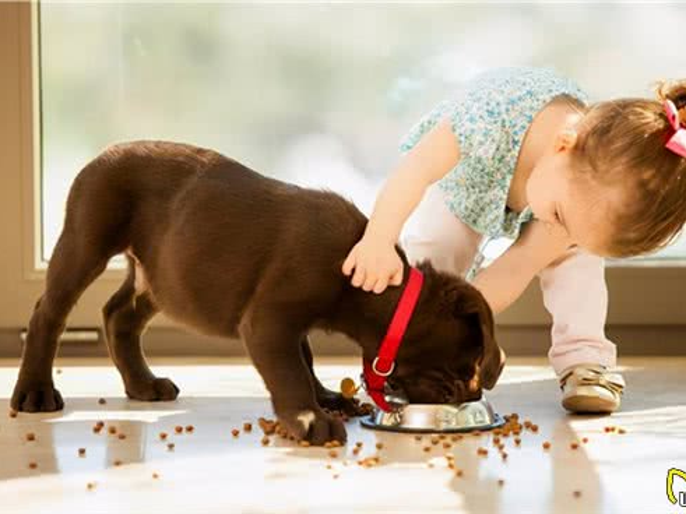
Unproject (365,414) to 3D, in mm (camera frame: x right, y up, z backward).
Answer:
(45, -316, -5097)

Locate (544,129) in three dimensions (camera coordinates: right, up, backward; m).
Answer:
(0.42, 0.27, -5.33)

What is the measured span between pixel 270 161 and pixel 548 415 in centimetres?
240

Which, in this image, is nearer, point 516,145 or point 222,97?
point 516,145

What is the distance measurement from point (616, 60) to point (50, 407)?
2798 mm

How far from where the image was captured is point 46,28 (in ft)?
23.9

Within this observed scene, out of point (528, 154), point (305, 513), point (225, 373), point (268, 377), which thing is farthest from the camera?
point (225, 373)

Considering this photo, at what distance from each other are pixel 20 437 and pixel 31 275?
270 centimetres

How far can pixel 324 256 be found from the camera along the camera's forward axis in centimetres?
464

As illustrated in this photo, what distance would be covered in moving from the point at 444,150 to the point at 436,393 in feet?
2.19

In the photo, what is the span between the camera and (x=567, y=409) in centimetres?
526

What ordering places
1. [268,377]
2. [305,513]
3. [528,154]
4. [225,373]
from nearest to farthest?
1. [305,513]
2. [268,377]
3. [528,154]
4. [225,373]

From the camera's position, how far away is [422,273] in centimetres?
470

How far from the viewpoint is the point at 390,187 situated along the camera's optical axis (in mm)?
4995

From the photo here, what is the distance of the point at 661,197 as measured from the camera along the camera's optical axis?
453cm

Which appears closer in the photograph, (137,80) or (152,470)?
(152,470)

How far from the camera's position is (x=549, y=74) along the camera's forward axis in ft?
18.4

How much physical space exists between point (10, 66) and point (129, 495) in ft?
12.2

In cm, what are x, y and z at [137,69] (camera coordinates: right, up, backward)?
(-60, 54, -735)

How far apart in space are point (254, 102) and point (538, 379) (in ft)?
4.95

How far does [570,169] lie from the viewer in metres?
4.76

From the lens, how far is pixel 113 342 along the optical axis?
5572 mm

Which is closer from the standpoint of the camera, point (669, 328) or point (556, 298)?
point (556, 298)
